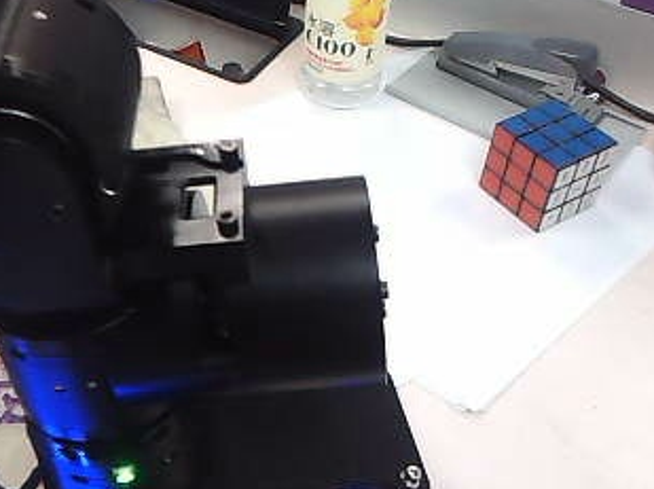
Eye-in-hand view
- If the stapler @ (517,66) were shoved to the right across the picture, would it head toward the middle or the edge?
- The edge
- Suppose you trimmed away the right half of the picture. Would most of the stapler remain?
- No
